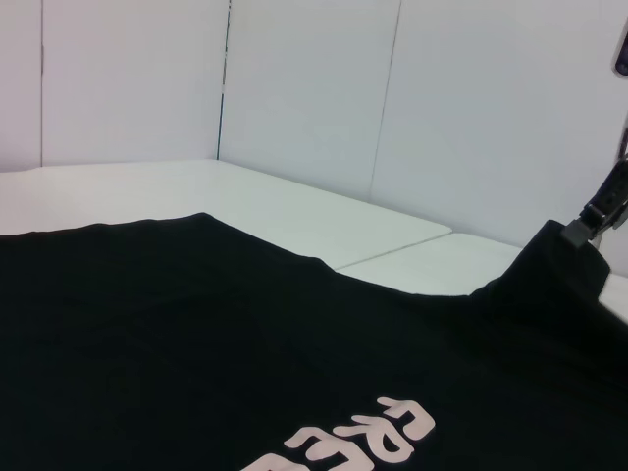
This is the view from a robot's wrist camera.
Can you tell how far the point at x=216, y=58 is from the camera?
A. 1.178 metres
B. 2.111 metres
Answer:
A
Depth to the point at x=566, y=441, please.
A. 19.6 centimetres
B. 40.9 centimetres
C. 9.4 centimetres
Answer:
B
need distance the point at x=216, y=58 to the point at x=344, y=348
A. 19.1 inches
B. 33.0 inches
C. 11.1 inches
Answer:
B
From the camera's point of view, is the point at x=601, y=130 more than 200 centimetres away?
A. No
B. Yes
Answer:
A
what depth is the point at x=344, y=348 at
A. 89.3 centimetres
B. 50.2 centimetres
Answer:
B
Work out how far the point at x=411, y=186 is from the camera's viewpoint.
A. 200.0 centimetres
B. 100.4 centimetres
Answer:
B
